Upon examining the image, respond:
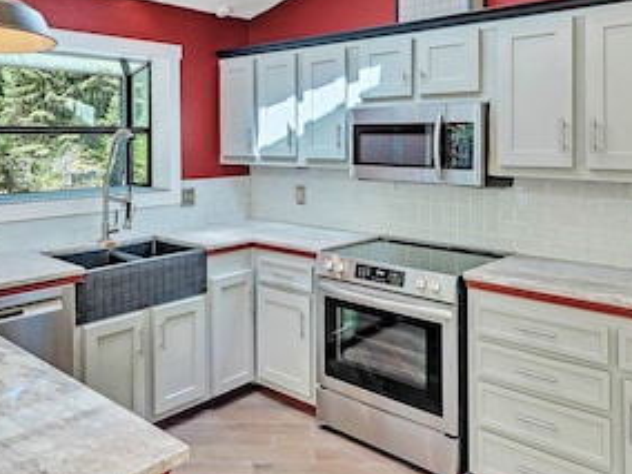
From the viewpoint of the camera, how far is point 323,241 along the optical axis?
3697 millimetres

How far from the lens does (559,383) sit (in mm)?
2720

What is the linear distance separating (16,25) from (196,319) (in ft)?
8.44

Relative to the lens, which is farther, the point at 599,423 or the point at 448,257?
the point at 448,257

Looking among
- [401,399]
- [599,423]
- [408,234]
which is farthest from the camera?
[408,234]

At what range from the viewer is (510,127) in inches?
117

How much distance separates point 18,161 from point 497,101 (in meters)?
2.61

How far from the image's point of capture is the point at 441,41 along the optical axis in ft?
10.3

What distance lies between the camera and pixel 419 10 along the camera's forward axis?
333cm

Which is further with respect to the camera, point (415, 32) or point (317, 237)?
point (317, 237)

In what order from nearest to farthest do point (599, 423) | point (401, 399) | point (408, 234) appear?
point (599, 423), point (401, 399), point (408, 234)

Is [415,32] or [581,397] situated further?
[415,32]

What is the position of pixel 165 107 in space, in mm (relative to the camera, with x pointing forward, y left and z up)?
(3926, 1014, 867)

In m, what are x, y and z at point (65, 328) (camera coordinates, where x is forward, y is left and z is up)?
(2.79, 1.17, -0.41)

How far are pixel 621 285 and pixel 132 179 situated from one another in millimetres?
2806

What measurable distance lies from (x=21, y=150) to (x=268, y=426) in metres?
2.09

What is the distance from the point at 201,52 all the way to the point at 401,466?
2.80 m

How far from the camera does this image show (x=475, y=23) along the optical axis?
9.90ft

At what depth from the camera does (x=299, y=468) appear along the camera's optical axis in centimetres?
312

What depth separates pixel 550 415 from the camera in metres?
2.77

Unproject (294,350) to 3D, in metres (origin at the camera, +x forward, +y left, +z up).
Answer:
(3.65, 0.15, -0.62)

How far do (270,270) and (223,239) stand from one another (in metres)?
0.33

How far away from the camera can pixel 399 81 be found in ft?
10.9
